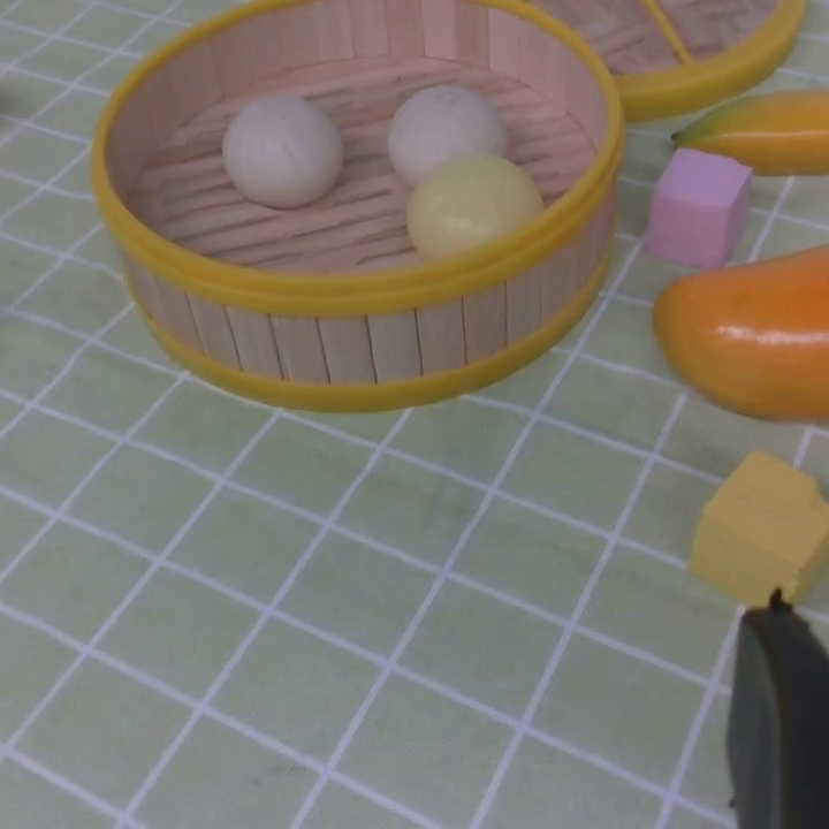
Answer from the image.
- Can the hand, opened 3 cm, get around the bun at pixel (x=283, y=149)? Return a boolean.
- false
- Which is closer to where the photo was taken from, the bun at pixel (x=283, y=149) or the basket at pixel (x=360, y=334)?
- the basket
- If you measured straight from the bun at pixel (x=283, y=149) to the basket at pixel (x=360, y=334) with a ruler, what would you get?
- 112 mm
